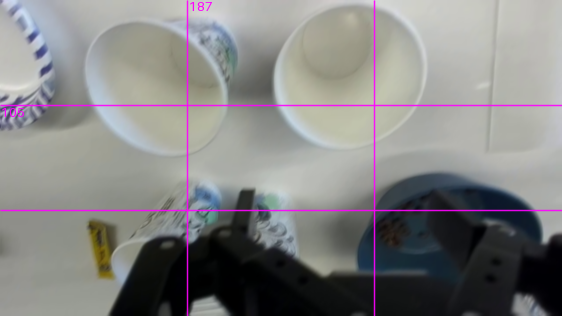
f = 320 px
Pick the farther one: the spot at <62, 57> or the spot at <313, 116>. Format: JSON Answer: {"result": "spot at <62, 57>"}
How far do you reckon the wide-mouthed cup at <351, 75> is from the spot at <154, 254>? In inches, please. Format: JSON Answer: {"result_in": 10}
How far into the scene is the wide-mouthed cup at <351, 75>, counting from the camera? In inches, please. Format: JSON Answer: {"result_in": 12}
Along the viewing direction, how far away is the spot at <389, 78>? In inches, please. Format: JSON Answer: {"result_in": 9}
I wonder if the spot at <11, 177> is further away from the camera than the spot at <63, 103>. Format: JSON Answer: {"result": true}
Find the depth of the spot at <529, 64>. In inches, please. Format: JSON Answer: {"result_in": 11}
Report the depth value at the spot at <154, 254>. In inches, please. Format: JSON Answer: {"result_in": 4}
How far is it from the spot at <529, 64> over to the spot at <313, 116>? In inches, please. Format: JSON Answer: {"result_in": 8}
